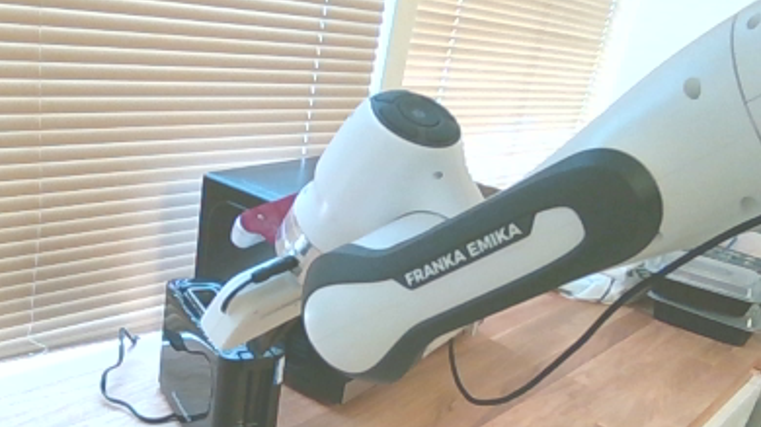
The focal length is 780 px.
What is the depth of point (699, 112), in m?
0.381
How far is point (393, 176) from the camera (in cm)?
55.2
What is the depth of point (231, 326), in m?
0.651
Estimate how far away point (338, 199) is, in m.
0.583
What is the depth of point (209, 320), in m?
0.668
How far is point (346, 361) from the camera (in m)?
0.524
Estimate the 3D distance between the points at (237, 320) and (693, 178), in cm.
36.9
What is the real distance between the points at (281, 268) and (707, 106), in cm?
34.9
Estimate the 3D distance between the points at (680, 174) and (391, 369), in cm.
21.1
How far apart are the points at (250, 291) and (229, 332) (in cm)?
4.3
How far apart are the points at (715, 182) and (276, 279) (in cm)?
35.7
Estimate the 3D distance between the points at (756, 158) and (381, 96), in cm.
26.4
